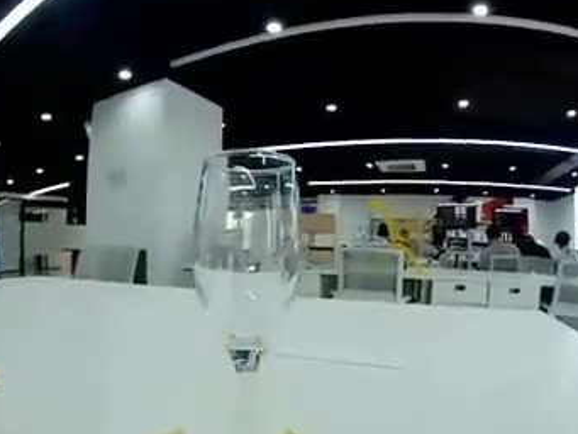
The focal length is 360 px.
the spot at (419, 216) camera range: 5113 millimeters
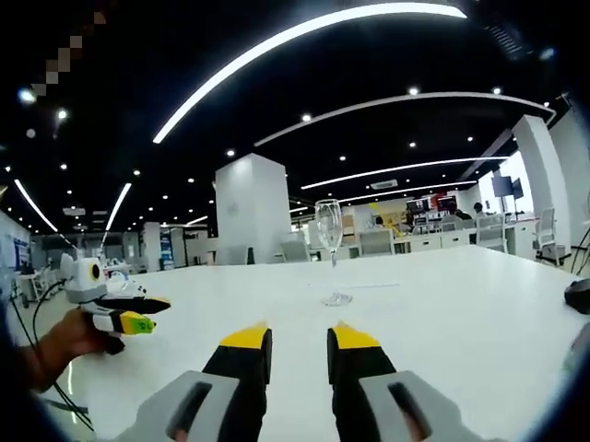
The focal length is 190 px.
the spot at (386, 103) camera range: 2303 millimeters
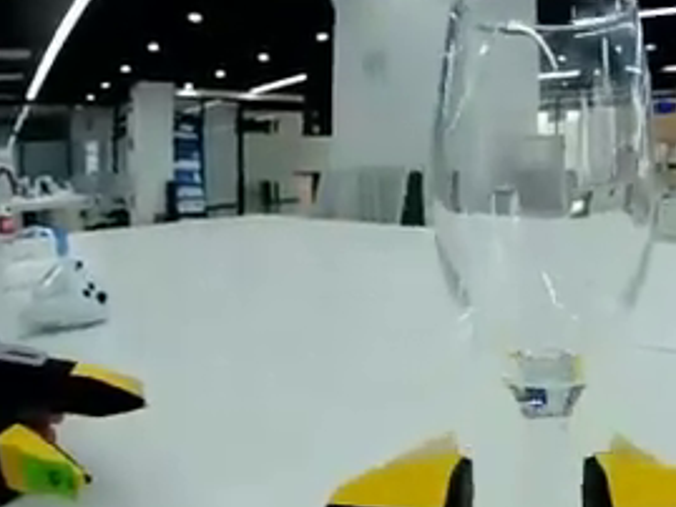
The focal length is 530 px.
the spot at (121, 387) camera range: 289 millimeters
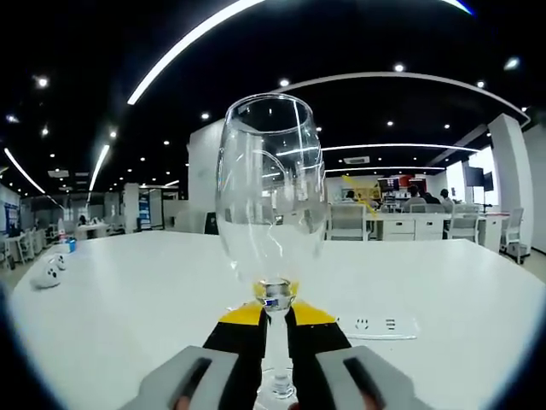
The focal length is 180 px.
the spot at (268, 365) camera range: 144 millimeters
